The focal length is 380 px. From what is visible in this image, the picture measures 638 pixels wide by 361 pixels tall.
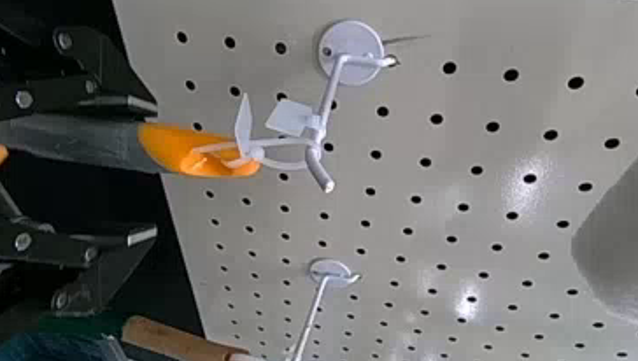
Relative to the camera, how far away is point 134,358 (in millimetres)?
532

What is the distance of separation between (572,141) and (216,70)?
197 mm

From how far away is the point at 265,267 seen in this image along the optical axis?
323 mm

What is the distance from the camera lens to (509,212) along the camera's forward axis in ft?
0.77

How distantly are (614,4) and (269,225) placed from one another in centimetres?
23.5

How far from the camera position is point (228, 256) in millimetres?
325

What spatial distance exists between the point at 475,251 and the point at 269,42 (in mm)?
189

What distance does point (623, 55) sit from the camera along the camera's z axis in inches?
6.59

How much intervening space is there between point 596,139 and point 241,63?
0.19m

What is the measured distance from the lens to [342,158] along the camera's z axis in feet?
0.78

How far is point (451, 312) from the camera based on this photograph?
0.30 meters

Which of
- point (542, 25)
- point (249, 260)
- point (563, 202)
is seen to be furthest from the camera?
point (249, 260)

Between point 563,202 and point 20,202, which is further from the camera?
point 20,202

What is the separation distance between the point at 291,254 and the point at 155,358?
380 mm

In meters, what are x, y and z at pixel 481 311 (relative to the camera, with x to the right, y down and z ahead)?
(0.125, 0.101, 0.296)

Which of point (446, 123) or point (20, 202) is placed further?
point (20, 202)

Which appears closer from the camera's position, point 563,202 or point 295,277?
point 563,202

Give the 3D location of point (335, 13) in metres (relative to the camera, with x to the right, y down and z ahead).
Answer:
(0.008, -0.082, 0.183)

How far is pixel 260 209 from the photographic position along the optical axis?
11.05 inches

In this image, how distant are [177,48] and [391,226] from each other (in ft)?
0.58

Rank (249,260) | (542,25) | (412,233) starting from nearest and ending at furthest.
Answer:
(542,25), (412,233), (249,260)

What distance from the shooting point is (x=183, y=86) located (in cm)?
23.0

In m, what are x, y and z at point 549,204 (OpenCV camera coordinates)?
(0.135, 0.014, 0.223)
